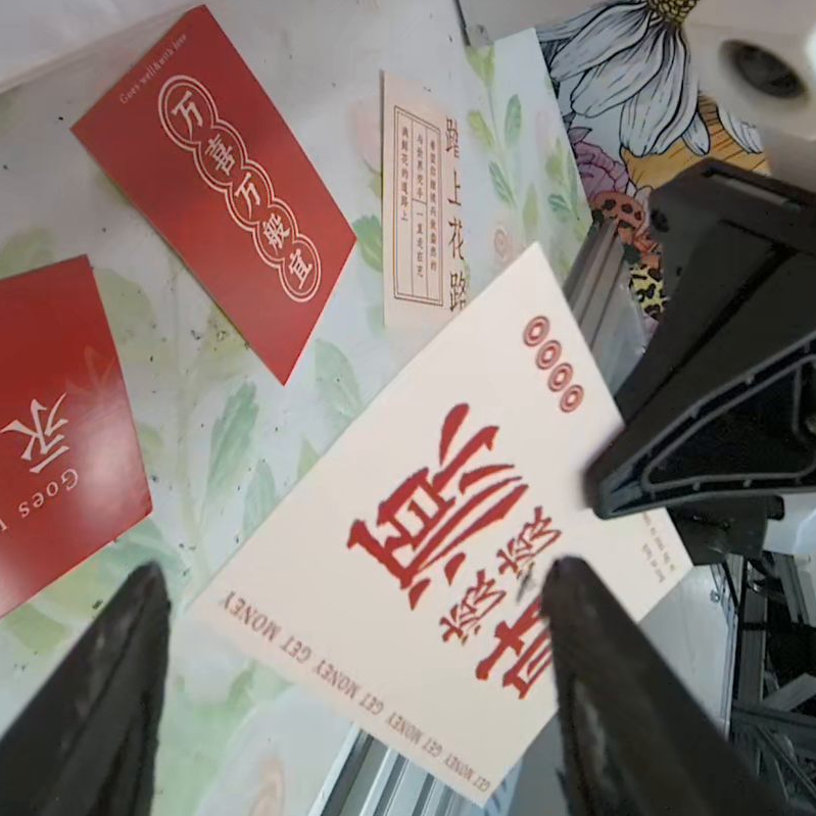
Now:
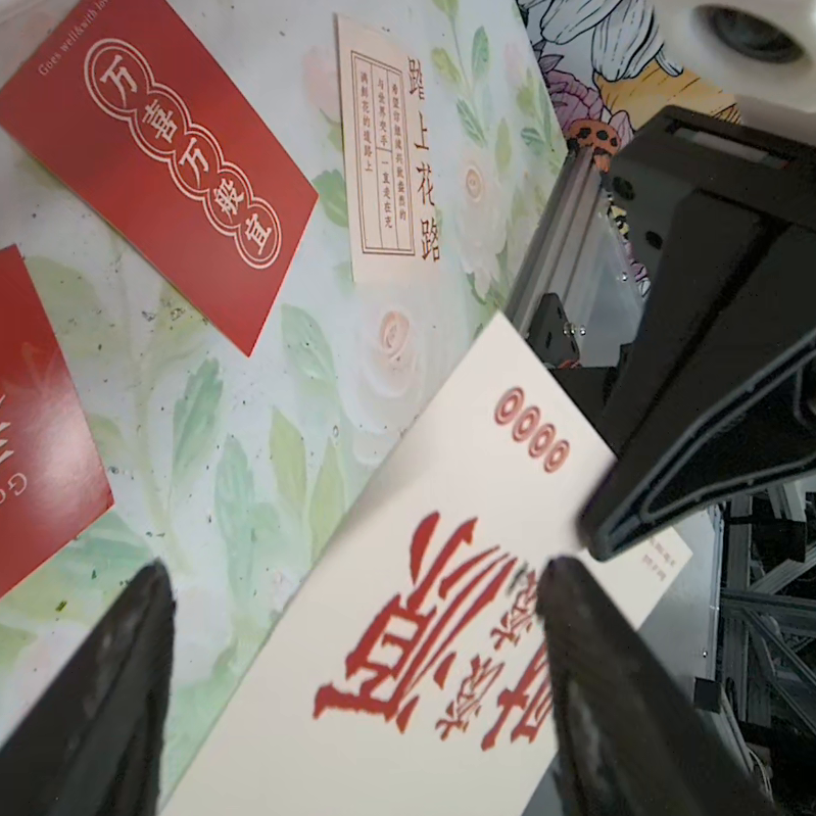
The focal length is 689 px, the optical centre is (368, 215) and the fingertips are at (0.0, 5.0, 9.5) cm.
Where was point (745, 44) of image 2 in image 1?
[761, 80]
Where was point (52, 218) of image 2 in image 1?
[119, 233]
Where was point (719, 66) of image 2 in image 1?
[740, 100]
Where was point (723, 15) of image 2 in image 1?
[744, 53]
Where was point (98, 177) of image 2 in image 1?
[163, 200]
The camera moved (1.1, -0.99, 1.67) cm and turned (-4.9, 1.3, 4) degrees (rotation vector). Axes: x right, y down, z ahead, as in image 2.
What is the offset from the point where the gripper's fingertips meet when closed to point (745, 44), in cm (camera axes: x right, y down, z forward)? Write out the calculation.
Same point in image 1: (761, 80)
Lens distortion: small, but non-square pixels can throw off triangulation
Depth by eye ≈ 12.5 cm
Right of the camera ≈ 6.9 cm
Down from the camera ≈ -2.9 cm
Offset = (right, down, depth) - fingertips = (6.9, -2.9, 12.5) - (0.0, 5.0, 9.5) = (6.9, -7.9, 3.0) cm
Between the fingers? no
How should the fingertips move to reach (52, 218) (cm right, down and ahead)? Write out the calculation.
Same point in image 1: (119, 233)
Lens distortion: small
With the camera's turn undone = (119, 233) rotated by (4.9, -1.3, -4) degrees = (101, 192)
Disparity in x = 101 - 52 = 49 px
Pixels from centre = 101 - 368 = -267 px
Depth = (focal length × move right - pixels from centre × move ahead) / disparity = (689 × 1.1 - (-267) × 1.67) / 49 = (757.9 - (-445.89)) / 49 = 1203.79 / 49 = 24.6 cm
Right of the camera = (x - centre x) × depth / focal length = (52 - 368) × 24.6 / 689 = -11.3 cm
Down from the camera = (y - centre y) × depth / focal length = (218 - 215) × 24.6 / 689 = 0.1 cm
Offset = (right, down, depth) - fingertips = (-11.3, 0.1, 24.6) - (0.0, 5.0, 9.5) = (-11.3, -4.9, 15.1) cm
Between the fingers? no
